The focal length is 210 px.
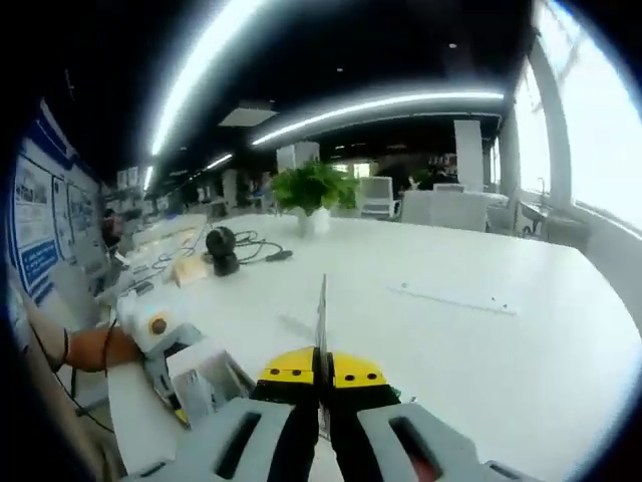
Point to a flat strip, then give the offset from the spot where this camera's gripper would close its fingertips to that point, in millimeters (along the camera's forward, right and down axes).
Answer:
(456, 299), offset (232, 236, 49)

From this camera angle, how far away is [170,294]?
17.94 inches

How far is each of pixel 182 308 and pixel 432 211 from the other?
43.64 inches

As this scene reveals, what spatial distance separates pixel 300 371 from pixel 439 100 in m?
4.233

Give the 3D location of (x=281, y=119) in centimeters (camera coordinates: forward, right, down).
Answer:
(359.3, -100.2, -252.4)

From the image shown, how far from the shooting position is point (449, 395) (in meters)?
0.175

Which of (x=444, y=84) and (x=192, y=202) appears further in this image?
(x=192, y=202)

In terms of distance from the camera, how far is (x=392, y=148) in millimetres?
4081

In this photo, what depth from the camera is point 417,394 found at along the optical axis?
0.622 ft

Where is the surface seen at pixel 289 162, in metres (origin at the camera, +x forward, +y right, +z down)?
(4.768, -1.023, -2.048)

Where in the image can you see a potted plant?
(311,189)

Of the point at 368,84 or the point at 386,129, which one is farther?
the point at 386,129

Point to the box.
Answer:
[213,374]

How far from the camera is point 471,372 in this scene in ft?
0.644

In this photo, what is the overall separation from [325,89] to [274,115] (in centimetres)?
119.2

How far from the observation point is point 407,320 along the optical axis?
328 mm

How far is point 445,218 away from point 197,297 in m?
1.082

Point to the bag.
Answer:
(322,316)

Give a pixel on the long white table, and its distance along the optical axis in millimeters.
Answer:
(461, 331), 274 millimeters

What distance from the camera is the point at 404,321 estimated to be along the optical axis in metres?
0.326

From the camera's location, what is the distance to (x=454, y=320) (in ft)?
0.993

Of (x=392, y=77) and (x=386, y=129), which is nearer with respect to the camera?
(x=392, y=77)
